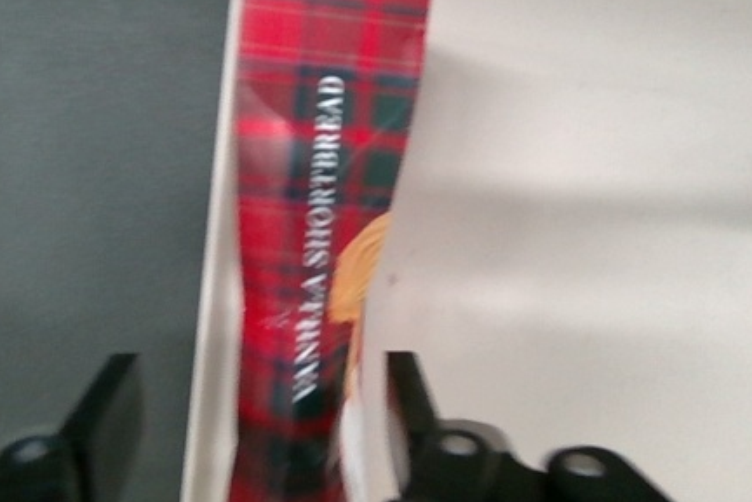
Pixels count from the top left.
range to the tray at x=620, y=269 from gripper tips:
0.161 m.
